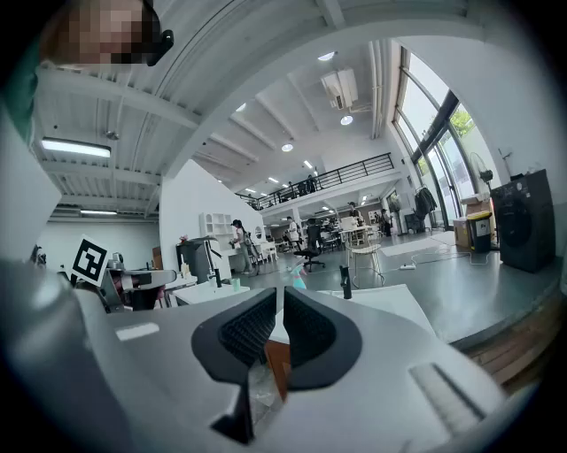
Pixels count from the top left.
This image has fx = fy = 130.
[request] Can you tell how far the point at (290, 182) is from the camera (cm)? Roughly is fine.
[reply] 870 cm
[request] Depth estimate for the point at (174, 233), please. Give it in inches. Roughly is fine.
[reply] 93 in
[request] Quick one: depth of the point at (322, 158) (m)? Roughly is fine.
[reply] 6.13 m
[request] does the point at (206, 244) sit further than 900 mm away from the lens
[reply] yes
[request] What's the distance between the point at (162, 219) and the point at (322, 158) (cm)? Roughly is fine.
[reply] 666 cm
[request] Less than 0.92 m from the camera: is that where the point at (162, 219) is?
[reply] no
